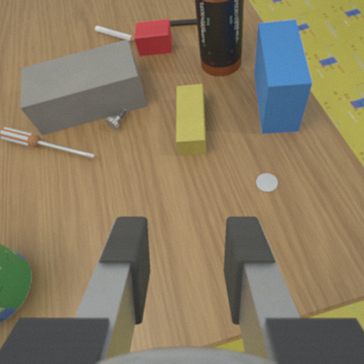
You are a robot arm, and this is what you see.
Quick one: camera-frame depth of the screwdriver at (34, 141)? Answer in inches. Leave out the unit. 15.9
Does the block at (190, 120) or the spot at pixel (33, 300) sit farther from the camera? block at (190, 120)
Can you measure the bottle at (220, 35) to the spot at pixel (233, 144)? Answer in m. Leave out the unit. 0.133
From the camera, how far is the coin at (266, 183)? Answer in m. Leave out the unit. 0.345
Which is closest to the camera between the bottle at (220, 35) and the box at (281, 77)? box
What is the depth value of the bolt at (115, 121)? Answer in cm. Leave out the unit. 39.9
